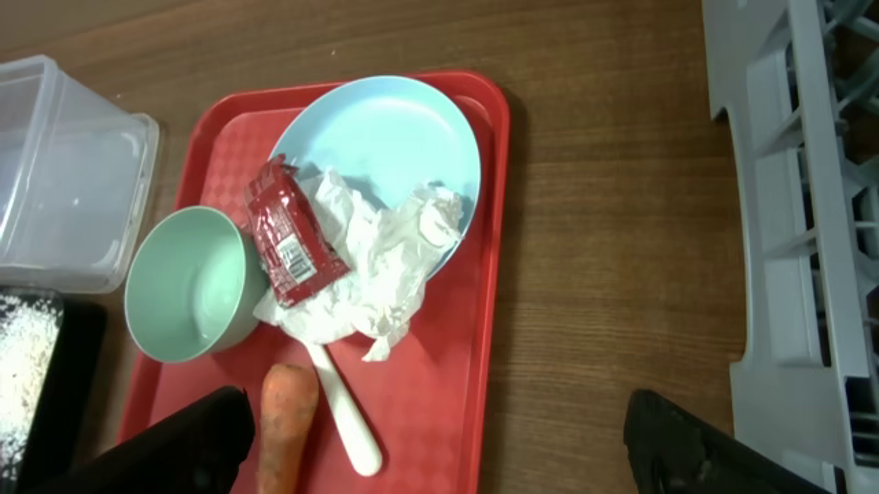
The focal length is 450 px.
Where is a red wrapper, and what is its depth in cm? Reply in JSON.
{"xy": [304, 262], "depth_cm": 31.2}
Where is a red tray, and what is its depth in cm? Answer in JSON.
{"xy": [419, 391], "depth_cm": 30.3}
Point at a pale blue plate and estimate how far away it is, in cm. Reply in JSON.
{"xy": [386, 131], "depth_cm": 35.9}
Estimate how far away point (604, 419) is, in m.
0.265
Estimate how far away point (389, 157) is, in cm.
35.2
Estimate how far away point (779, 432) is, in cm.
19.6
